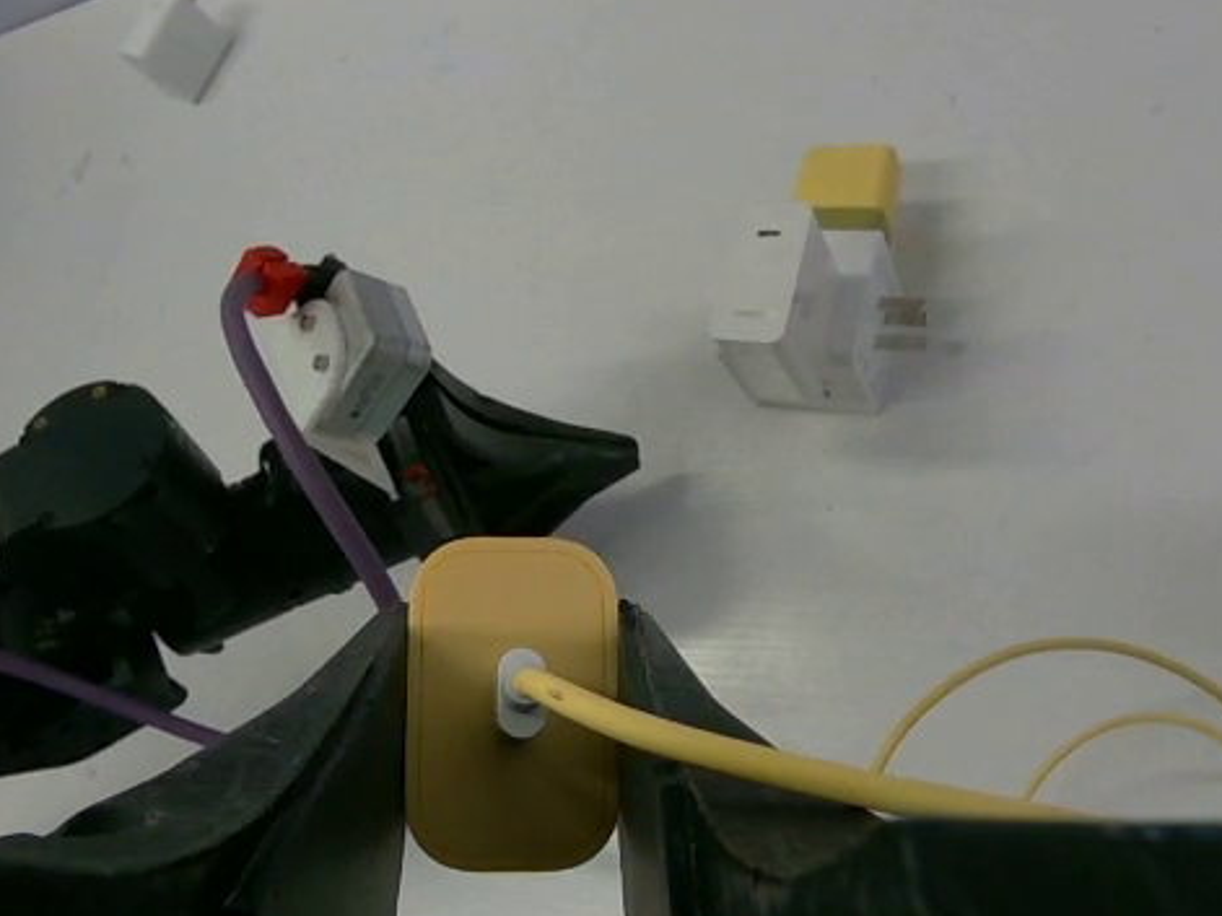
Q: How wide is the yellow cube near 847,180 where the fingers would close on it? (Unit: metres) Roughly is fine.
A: 0.04 metres
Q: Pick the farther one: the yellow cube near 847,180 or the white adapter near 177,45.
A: the white adapter
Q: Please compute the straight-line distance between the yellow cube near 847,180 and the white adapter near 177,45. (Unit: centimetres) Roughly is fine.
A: 51 centimetres
